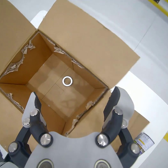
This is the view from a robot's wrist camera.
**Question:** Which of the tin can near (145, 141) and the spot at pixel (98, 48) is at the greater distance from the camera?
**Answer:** the tin can near (145, 141)

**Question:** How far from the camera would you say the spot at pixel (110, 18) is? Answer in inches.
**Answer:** 42.1 inches

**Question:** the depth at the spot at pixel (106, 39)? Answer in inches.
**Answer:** 8.7 inches

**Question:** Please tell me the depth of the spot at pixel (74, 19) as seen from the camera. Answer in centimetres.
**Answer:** 21.7 centimetres

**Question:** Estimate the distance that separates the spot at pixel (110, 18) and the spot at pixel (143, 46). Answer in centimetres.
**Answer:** 60.2 centimetres

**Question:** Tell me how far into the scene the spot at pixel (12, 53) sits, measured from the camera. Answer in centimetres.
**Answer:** 21.6 centimetres

